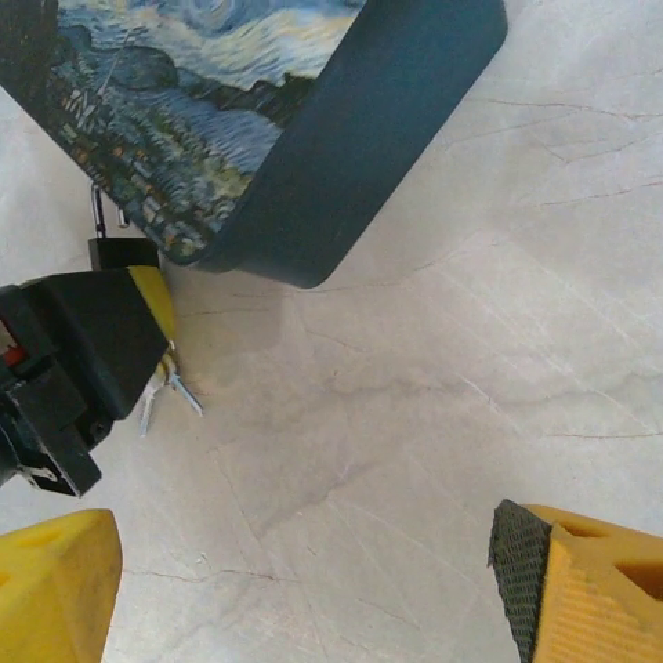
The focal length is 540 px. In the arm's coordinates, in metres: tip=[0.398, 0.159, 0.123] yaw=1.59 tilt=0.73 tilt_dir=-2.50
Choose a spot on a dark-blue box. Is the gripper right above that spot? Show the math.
Dark-blue box: pixel (236, 97)
Going straight down, the gripper lands at: (453, 465)
Error right in the picture: about -0.035 m
Error up in the picture: about 0.105 m
Picture right, in the arm's axes = (cos(yaw), sin(yaw)) = (cos(1.59), sin(1.59)) = (-0.019, 1.000)
Picture up, in the arm's axes = (-sin(yaw), cos(yaw)) = (-1.000, -0.019)
Move = error right * picture right + error up * picture up = -0.035 * (-0.019, 1.000) + 0.105 * (-1.000, -0.019) = (-0.104, -0.037) m
Goal = tip + move = (0.398, 0.159) + (-0.104, -0.037) = (0.294, 0.122) m
Distance to move = sqrt((-0.104)^2 + (-0.037)^2) = 0.110 m
Lined up (within 0.02 m)? 0.110 >= 0.02, so no
